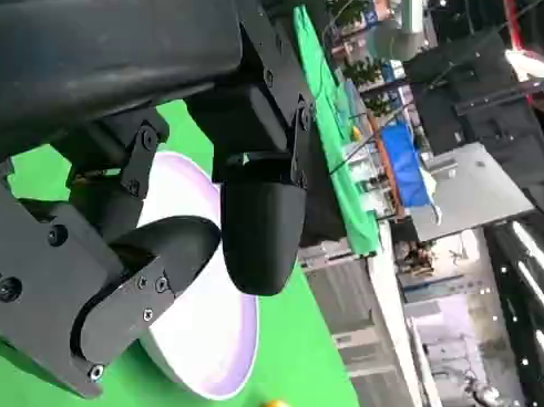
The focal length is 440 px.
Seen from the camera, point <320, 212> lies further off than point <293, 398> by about 61.0 centimeters.
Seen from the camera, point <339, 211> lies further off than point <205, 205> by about 70.4 centimeters.
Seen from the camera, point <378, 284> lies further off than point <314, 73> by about 31.0 centimeters.
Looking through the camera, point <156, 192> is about 35.6 centimeters away.
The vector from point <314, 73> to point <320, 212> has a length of 34.9 centimeters.
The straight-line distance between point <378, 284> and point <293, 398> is 90.3 centimeters.
